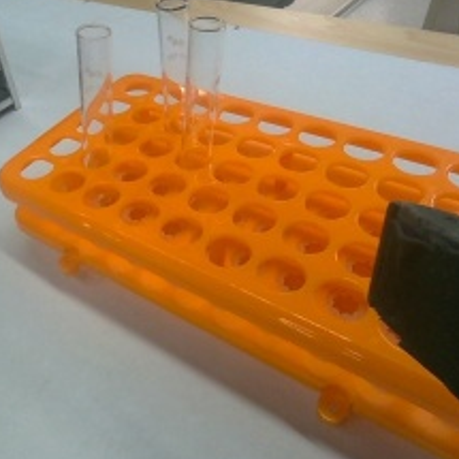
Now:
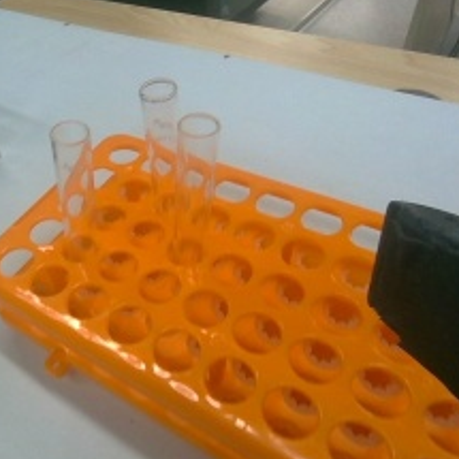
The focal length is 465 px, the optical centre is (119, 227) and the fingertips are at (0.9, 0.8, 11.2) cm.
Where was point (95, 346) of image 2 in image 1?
[106, 230]
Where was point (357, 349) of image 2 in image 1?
[343, 229]
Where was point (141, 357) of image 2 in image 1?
[148, 239]
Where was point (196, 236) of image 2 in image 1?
[201, 149]
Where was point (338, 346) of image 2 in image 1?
[327, 227]
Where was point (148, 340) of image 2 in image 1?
[154, 226]
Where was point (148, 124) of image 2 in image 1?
[163, 52]
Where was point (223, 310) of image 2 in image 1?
[224, 203]
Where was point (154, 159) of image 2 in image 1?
[166, 94]
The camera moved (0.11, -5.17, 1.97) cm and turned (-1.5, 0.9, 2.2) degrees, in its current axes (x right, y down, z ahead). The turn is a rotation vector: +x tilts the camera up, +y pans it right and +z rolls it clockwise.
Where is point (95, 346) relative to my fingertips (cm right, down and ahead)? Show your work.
Same point in image 1: (106, 230)
Lens distortion: small
With the camera's turn undone = (106, 230) rotated by (1.5, -0.9, -2.2) degrees = (99, 218)
Shift in y = 218 − 346 = -128 px
Pixels from centre = 218 − 227 = -9 px
Depth = (focal length × move down − pixels from centre × move ahead) / shift = (465 × (-5.17) − (-9) × 1.97) / (-128) = (-2404.05 − (-17.73)) / (-128) = -2386.32 / (-128) = 18.6 cm
Right of the camera = (x − centre x) × depth / focal length = (95 − 119) × 18.6 / 465 = -1.0 cm
Down from the camera = (y − centre y) × depth / focal length = (346 − 227) × 18.6 / 465 = 4.8 cm
From the fingertips = (right, down, depth) − fingertips = (-1.0, 4.8, 18.6) − (0.9, 0.8, 11.2) = (-1.9, 4.0, 7.4) cm
Would the fingertips close on that exact spot? no
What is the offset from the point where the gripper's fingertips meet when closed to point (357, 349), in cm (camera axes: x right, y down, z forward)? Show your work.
Same point in image 1: (343, 229)
Lens distortion: small
With the camera's turn undone = (343, 229) rotated by (1.5, -0.9, -2.2) degrees = (334, 208)
Shift in y = 208 − 349 = -141 px
Pixels from centre = 208 − 227 = -19 px
Depth = (focal length × move down − pixels from centre × move ahead) / shift = (465 × (-5.17) − (-19) × 1.97) / (-141) = (-2404.05 − (-37.43)) / (-141) = -2366.62 / (-141) = 16.8 cm
Right of the camera = (x − centre x) × depth / focal length = (357 − 119) × 16.8 / 465 = 8.6 cm
Down from the camera = (y − centre y) × depth / focal length = (349 − 227) × 16.8 / 465 = 4.4 cm
From the fingertips = (right, down, depth) − fingertips = (8.6, 4.4, 16.8) − (0.9, 0.8, 11.2) = (7.7, 3.6, 5.6) cm
Would the fingertips close on that exact spot? no
